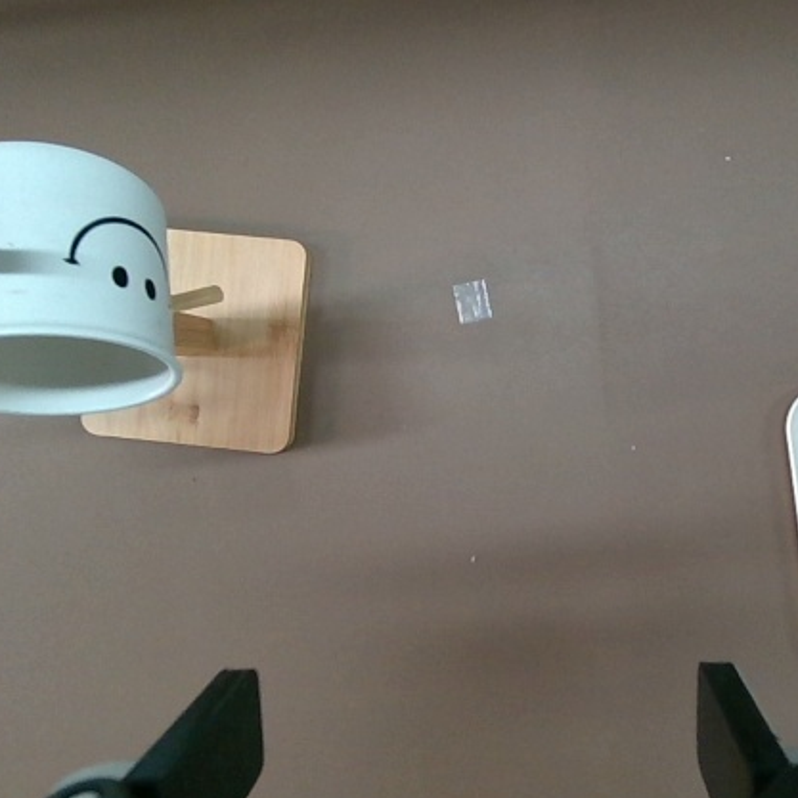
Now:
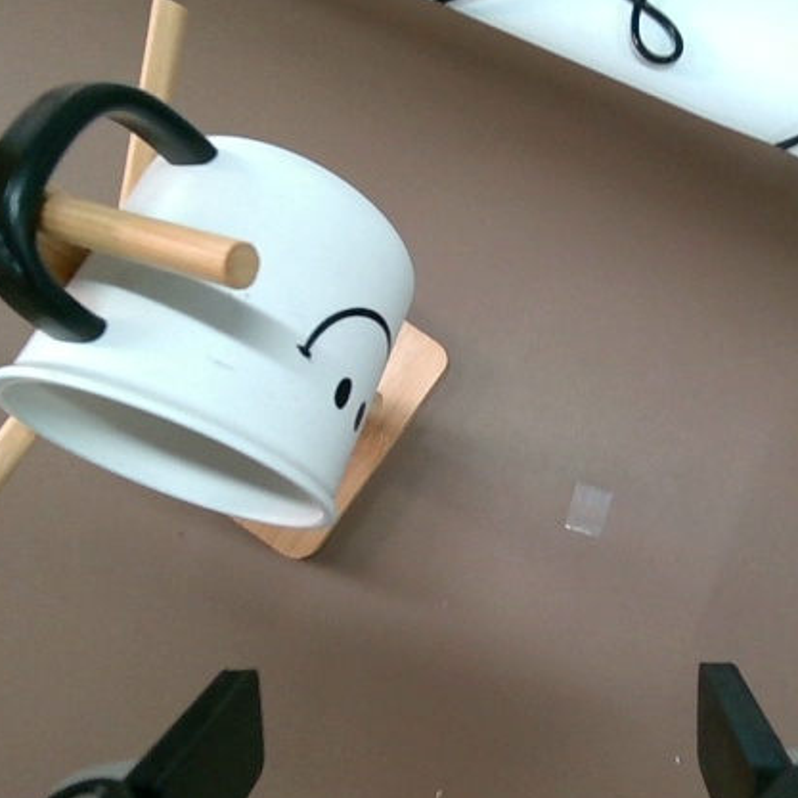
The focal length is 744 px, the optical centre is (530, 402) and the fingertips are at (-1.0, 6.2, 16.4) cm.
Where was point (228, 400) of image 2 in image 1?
[34, 310]
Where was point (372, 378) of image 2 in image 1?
[144, 261]
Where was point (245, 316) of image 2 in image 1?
[15, 257]
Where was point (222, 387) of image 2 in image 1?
[26, 304]
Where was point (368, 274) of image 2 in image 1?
[94, 195]
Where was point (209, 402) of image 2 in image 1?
[22, 316]
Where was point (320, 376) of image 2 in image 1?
[94, 272]
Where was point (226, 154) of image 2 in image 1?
out of view
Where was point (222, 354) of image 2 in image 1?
[15, 286]
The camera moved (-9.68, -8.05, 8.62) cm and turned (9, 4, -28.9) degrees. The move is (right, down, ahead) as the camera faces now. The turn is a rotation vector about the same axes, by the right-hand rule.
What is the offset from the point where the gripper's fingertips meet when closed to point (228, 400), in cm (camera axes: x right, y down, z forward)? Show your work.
Same point in image 1: (34, 310)
Lens distortion: small
Without the rotation = (34, 310) rotated by (-9, -4, 28.9) degrees = (56, 177)
Parallax in y = 177 - 400 = -223 px
Pixels from centre = 177 - 402 = -225 px
Depth = (focal length * move down - pixels from centre * move ahead) / parallax = (744 * (-8.05) - (-225) * 8.62) / (-223) = (-5989.2 - (-1939.5)) / (-223) = -4049.7 / (-223) = 18.2 cm
Right of the camera = (x - centre x) * depth / focal length = (228 - 530) * 18.2 / 744 = -7.4 cm
Down from the camera = (y - centre y) * depth / focal length = (400 - 402) * 18.2 / 744 = 0.0 cm
From the fingertips = (right, down, depth) - fingertips = (-7.4, 0.0, 18.2) - (-1.0, 6.2, 16.4) = (-6.4, -6.2, 1.8) cm
Between the fingers? no
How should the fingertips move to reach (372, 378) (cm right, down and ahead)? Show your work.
Same point in image 1: (144, 261)
Lens distortion: small
Without the rotation = (144, 261) rotated by (-9, -4, 28.9) degrees = (183, 192)
Parallax in x = 183 - 372 = -189 px
Pixels from centre = 183 - 530 = -347 px
Depth = (focal length * move right - pixels from centre * move ahead) / parallax = (744 * (-9.68) - (-347) * 8.62) / (-189) = (-7201.92 - (-2991.14)) / (-189) = -4210.78 / (-189) = 22.3 cm
Right of the camera = (x - centre x) * depth / focal length = (372 - 530) * 22.3 / 744 = -4.7 cm
Down from the camera = (y - centre y) * depth / focal length = (378 - 402) * 22.3 / 744 = -0.7 cm
From the fingertips = (right, down, depth) - fingertips = (-4.7, -0.7, 22.3) - (-1.0, 6.2, 16.4) = (-3.7, -6.9, 5.9) cm
Between the fingers? no
